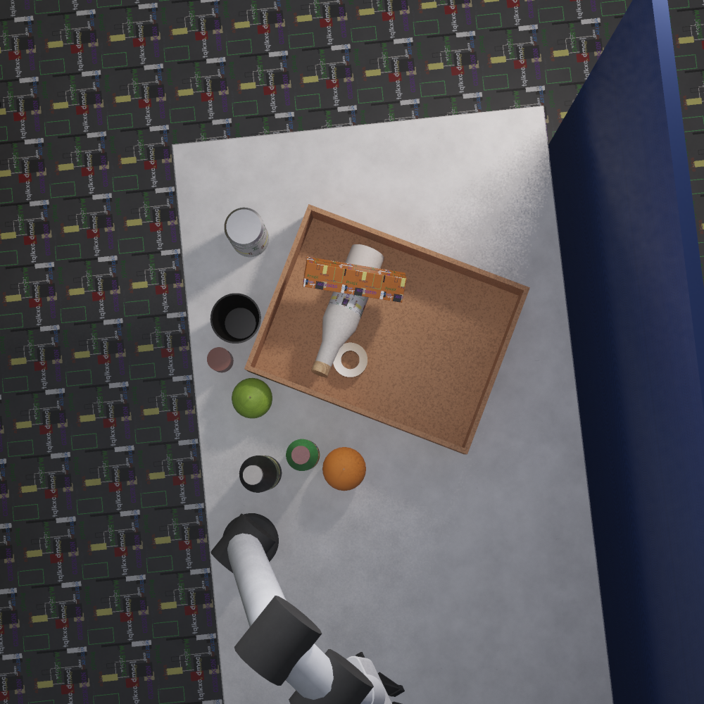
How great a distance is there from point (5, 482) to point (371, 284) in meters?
1.364

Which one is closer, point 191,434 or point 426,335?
point 426,335

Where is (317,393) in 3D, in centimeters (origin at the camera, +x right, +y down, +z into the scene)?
(-5.7, 7.0, 214.1)

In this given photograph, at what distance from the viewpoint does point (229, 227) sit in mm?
2118

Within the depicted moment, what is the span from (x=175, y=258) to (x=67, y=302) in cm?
28.4

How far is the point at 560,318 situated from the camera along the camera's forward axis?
222.1cm

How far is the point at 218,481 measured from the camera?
7.238 feet

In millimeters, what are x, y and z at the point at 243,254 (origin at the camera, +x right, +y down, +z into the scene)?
(-187, -168, 2208)

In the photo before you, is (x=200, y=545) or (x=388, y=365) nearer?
(x=388, y=365)

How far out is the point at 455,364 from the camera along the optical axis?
2214 millimetres

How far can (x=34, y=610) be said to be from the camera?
10.054ft

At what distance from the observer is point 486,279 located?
7.177 ft

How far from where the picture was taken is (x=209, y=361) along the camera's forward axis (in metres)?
2.177

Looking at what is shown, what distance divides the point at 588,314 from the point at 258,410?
0.647m

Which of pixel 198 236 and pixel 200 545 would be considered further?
pixel 200 545

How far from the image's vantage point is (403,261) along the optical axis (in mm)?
2230

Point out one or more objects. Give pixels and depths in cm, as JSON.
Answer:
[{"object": "bottle", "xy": [260, 473], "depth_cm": 197.6}, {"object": "cylinder", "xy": [220, 360], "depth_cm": 217.7}]

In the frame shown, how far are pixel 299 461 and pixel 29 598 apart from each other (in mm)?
1274
